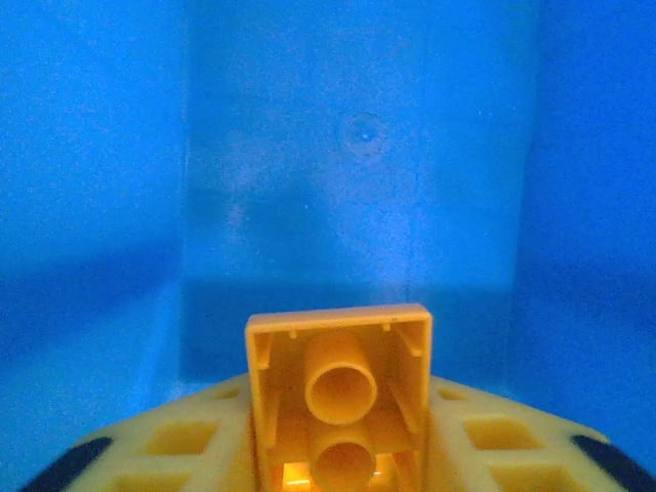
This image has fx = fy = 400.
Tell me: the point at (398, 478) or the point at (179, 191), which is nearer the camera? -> point at (398, 478)
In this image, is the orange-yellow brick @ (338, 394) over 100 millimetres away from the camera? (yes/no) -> no
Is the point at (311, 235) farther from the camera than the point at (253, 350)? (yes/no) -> yes
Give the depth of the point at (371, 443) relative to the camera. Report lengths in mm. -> 76
